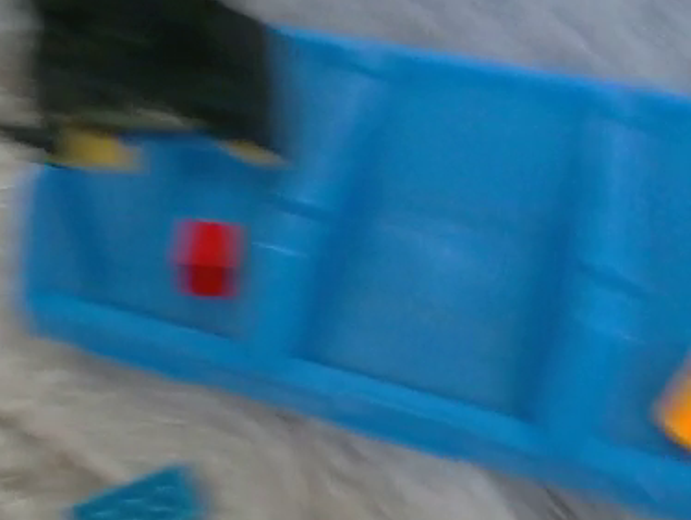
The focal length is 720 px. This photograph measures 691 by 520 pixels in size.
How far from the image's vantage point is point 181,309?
0.46 meters

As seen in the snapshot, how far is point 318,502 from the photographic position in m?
0.38

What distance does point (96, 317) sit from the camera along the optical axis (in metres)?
0.39

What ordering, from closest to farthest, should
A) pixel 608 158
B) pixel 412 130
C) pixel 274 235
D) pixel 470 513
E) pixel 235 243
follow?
pixel 274 235 < pixel 470 513 < pixel 608 158 < pixel 235 243 < pixel 412 130

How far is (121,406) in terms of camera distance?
0.41 meters

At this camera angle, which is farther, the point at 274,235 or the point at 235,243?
the point at 235,243

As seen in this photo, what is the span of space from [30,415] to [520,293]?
0.32m

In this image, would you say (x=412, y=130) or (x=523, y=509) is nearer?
(x=523, y=509)

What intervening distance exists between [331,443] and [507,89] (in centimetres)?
24.9

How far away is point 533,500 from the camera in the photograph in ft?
1.29

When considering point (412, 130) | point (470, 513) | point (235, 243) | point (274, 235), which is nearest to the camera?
point (274, 235)

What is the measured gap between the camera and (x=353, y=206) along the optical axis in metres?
0.47

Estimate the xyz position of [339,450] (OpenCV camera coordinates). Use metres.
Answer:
(-0.004, 0.108, 0.405)

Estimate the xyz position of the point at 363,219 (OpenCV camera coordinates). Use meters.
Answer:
(0.011, -0.028, 0.517)

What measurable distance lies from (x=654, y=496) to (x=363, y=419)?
0.14m

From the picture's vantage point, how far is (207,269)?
0.46 meters

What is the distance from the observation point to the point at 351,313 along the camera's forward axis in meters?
0.47

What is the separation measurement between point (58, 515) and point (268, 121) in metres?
0.23

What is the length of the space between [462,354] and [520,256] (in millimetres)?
98

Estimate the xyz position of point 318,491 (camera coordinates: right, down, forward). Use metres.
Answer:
(-0.015, 0.126, 0.387)

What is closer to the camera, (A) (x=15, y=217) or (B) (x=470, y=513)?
(B) (x=470, y=513)

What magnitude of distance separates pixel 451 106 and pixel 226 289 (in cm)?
19.2

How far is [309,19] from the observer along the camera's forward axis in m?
0.64
